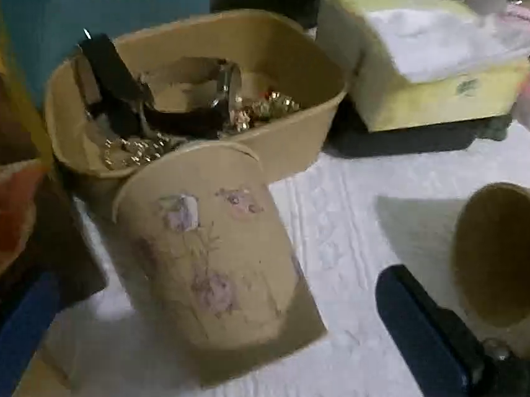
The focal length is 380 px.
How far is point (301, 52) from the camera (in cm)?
25.1
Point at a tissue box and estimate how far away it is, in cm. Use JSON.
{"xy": [386, 100], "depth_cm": 19.3}
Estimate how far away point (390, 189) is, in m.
0.226
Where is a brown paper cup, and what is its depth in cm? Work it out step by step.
Location: (200, 220)
Endpoints: (150, 286), (284, 229)
Apparent size = sqrt((284 - 150)^2 + (286 - 229)^2) = 146 px
Actual size: about 5.8 cm
Depth = focal length * actual size / apparent size = 380 * 5.8 / 146 = 15.1 cm
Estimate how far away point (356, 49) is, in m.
0.203
